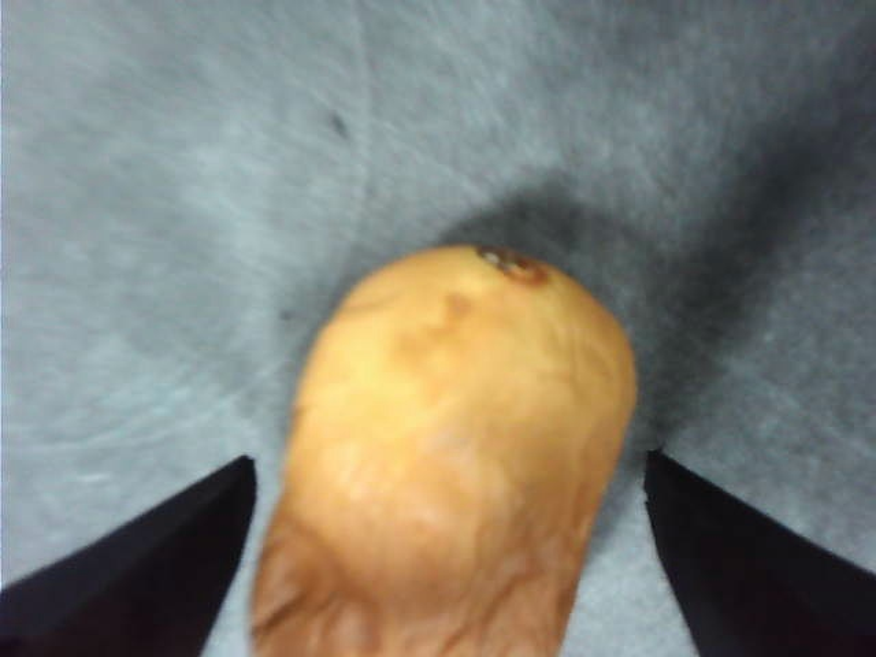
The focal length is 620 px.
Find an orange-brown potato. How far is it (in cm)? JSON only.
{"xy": [467, 390], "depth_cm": 7.7}
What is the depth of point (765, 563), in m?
0.082
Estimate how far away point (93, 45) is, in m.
0.120
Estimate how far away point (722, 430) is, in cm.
12.1
